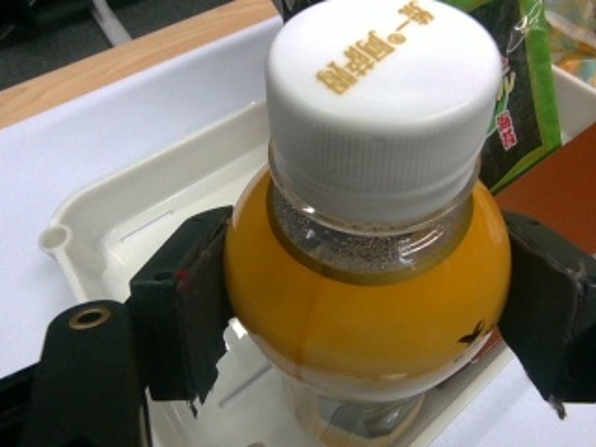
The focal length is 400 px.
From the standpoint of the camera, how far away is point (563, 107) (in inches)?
10.51

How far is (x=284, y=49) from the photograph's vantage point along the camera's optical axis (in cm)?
5.7

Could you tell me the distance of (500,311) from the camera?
0.08m

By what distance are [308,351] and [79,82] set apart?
387 mm

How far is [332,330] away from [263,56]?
0.32 meters

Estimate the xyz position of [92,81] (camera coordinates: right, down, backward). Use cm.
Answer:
(-18.4, -12.8, -37.1)

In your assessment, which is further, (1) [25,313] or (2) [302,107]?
(1) [25,313]

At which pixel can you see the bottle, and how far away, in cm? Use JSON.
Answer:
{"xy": [365, 289], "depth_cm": 7.0}

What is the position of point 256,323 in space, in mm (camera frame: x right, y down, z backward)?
(-8, 20, -80)

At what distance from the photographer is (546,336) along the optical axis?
76mm

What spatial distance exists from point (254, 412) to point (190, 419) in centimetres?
3.0

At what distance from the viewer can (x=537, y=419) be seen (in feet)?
0.60

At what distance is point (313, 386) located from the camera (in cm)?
8.1

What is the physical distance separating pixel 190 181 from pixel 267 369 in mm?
130

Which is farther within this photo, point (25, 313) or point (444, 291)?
point (25, 313)

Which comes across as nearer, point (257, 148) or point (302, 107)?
point (302, 107)

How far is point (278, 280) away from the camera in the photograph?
7.5cm

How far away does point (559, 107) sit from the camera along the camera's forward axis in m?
0.27
